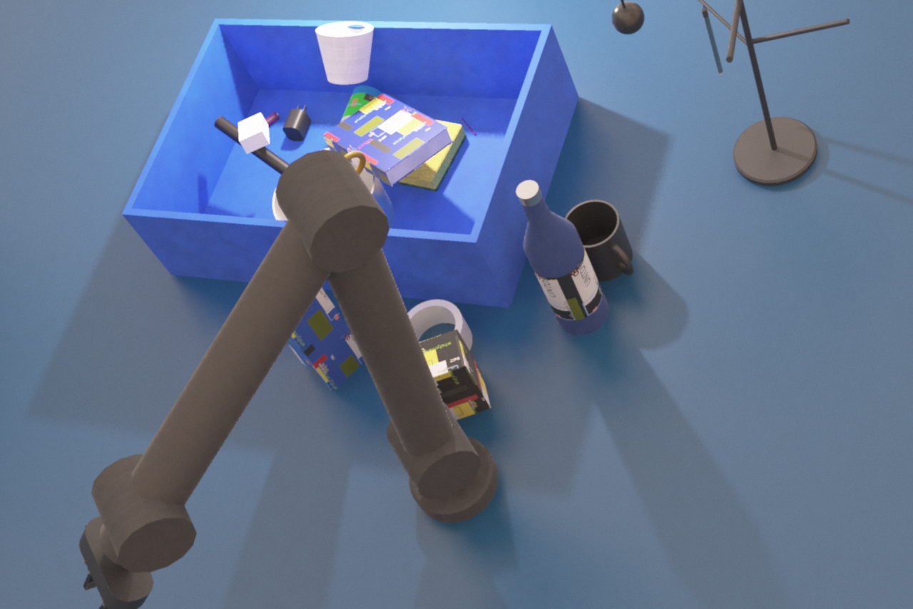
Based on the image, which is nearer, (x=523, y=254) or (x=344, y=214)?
(x=344, y=214)

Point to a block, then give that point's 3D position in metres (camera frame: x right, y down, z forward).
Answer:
[253, 132], at (-0.317, -0.268, 2.453)

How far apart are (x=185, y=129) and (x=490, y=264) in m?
0.618

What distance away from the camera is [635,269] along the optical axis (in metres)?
2.282

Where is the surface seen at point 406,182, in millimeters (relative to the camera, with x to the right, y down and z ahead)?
(-80, -194, 2492)

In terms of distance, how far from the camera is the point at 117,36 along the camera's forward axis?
293.2 centimetres

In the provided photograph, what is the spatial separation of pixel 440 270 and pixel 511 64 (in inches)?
15.27

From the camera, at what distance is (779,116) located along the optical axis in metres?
2.352

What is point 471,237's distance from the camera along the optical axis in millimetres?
2187

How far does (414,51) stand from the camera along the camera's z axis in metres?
2.503

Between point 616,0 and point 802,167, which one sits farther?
point 616,0

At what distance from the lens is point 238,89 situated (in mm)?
2671

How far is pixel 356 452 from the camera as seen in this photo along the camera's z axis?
88.91 inches

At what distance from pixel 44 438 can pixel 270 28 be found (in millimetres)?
752

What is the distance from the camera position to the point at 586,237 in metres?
2.320

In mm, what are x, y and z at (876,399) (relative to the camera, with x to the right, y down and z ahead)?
(550, 124, 2051)

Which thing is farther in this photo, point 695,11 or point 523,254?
point 695,11

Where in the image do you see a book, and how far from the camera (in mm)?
(389, 138), 2382 mm

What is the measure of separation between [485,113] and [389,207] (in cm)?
23.2
